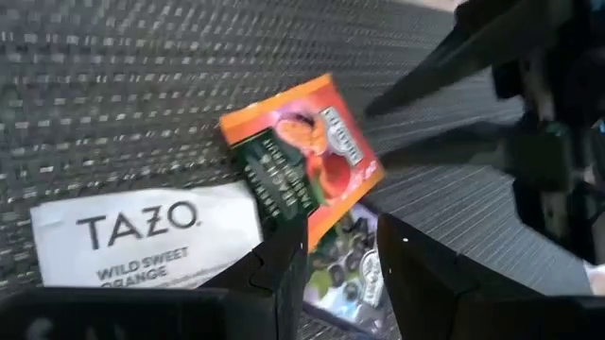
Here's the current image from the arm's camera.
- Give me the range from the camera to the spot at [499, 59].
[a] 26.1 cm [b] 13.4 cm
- [b]
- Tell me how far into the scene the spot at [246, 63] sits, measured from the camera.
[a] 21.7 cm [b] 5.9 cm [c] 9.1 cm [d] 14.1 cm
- [d]
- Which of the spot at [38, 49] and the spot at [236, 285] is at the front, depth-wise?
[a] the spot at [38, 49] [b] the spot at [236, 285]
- [b]
